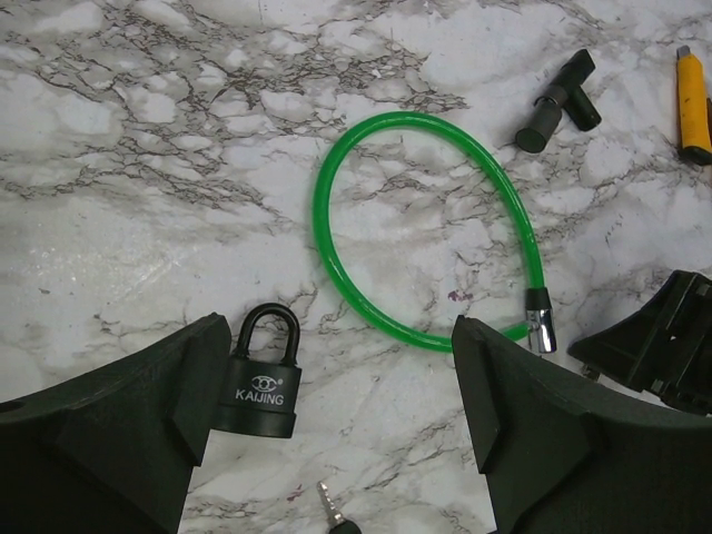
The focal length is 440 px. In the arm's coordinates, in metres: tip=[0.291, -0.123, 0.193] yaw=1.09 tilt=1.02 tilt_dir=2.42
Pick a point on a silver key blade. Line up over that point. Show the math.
Silver key blade: pixel (335, 516)
Going straight down, the gripper lands at: (260, 321)
Error right in the image ≈ 0.059 m
Error up in the image ≈ -0.147 m
Image right, in the arm's axes = (cos(yaw), sin(yaw)) = (cos(1.09), sin(1.09)) = (0.462, 0.887)
Image up, in the arm's axes = (-sin(yaw), cos(yaw)) = (-0.887, 0.462)
Move = error right × image right + error up × image up = 0.059 × (0.462, 0.887) + (-0.147) × (-0.887, 0.462) = (0.158, -0.016) m
New position = tip + move = (0.291, -0.123) + (0.158, -0.016) = (0.449, -0.139) m
Distance to move = √(0.158² + (-0.016)²) = 0.159 m
Already lined up (within 0.02 m)? 0.159 ≥ 0.02, so no
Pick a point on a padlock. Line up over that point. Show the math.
Padlock: pixel (258, 395)
Going straight down, the gripper lands at: (260, 321)
Error right in the image ≈ -0.005 m
Error up in the image ≈ -0.047 m
Image right, in the arm's axes = (cos(yaw), sin(yaw)) = (cos(1.09), sin(1.09)) = (0.462, 0.887)
Image up, in the arm's axes = (-sin(yaw), cos(yaw)) = (-0.887, 0.462)
Move = error right × image right + error up × image up = -0.005 × (0.462, 0.887) + (-0.047) × (-0.887, 0.462) = (0.039, -0.026) m
New position = tip + move = (0.291, -0.123) + (0.039, -0.026) = (0.330, -0.149) m
Distance to move = √(0.039² + (-0.026)²) = 0.047 m
Already lined up (within 0.02 m)? 0.047 ≥ 0.02, so no
